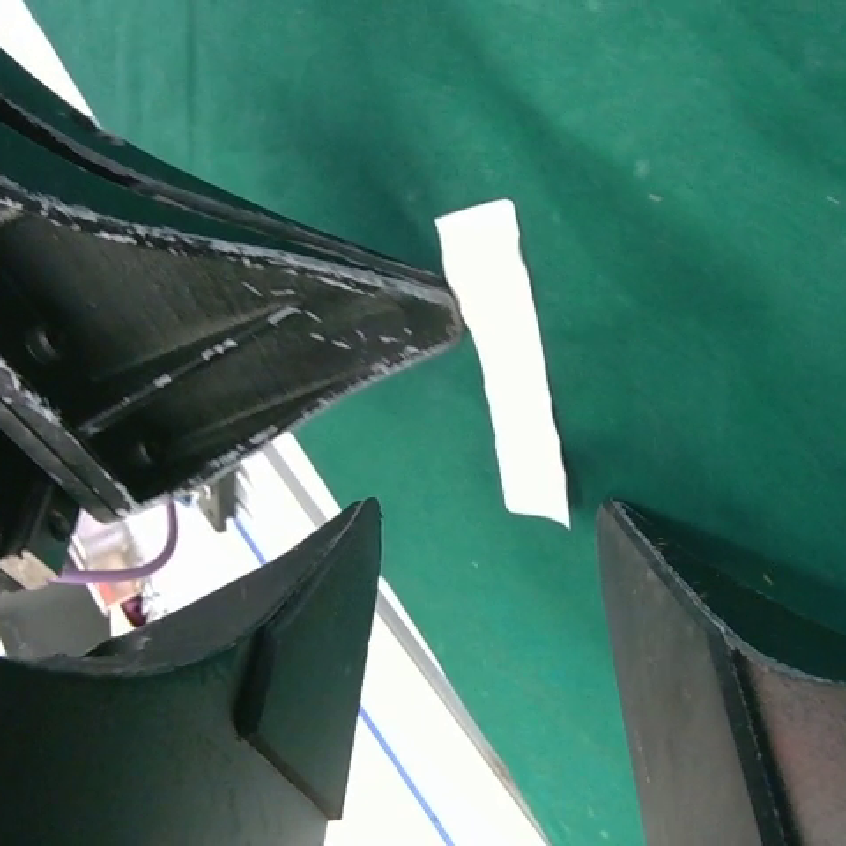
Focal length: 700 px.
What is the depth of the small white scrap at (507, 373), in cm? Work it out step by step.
Physical size ≈ 7.1 cm
Edge pixels: (473, 209), (536, 514)
Size in pixels = √((536 − 473)² + (514 − 209)²) = 311 px
Distance = focal length × physical size ÷ size in pixels = 700 × 7.1 ÷ 311 = 16.0 cm
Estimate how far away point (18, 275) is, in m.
0.12
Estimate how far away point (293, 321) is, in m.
0.14
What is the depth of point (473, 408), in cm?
17.1
